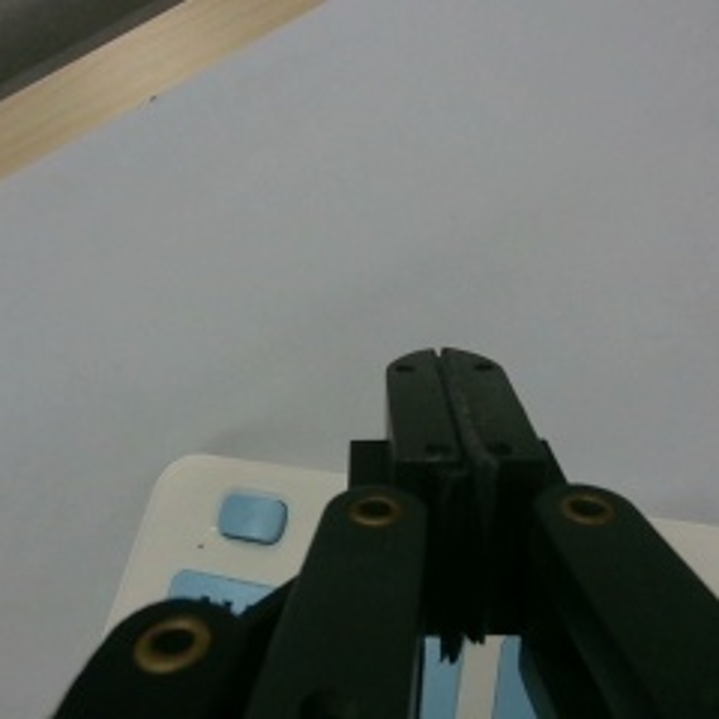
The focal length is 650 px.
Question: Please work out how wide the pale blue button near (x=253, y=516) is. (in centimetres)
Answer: 1.2 cm

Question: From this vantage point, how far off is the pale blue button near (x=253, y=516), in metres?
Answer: 0.171 m

